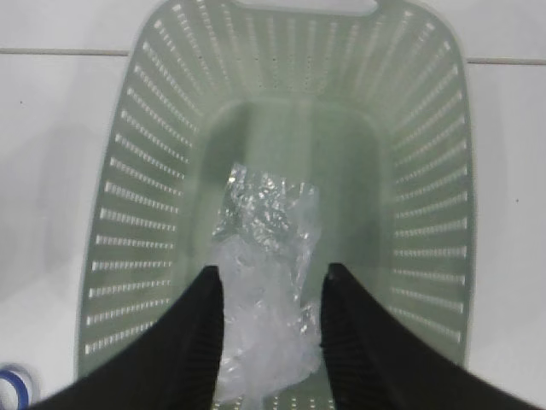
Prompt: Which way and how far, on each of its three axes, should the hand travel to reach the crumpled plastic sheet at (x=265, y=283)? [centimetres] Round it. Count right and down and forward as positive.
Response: [0, 8, 11]

